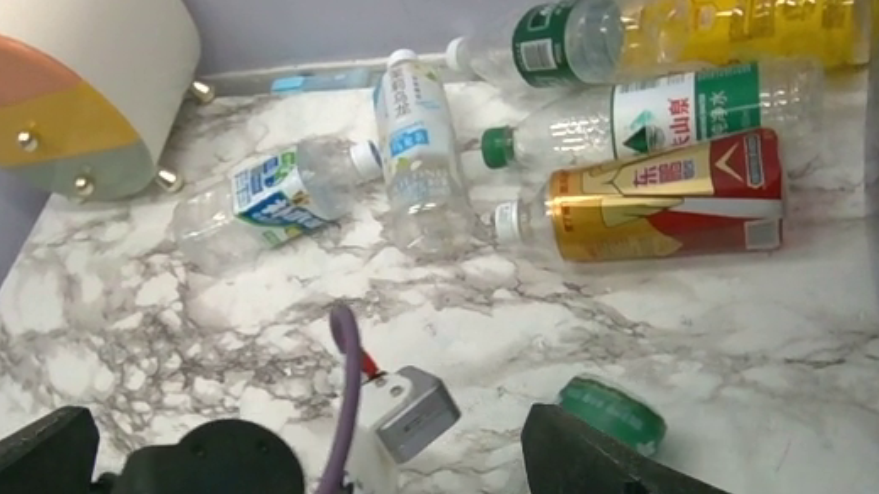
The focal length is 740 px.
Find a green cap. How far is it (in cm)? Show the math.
Position in the image: (604, 405)
Endpoints: (566, 385), (662, 438)
Span in the image = sqrt((662 - 566)**2 + (438 - 385)**2) = 110 px
Physical span ~ 6.0 cm
Depth = focal length * physical span / span in the image = 740 * 6.0 / 110 = 40.4 cm
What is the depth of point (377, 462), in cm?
35.6
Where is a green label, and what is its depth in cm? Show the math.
Position in the image: (540, 34)
Endpoints: (546, 4), (546, 85)
Span in the image = 85 - 4 = 81 px
Physical span ~ 5.9 cm
Depth = focal length * physical span / span in the image = 740 * 5.9 / 81 = 53.9 cm
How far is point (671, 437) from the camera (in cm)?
45.4
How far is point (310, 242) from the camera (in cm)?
67.6
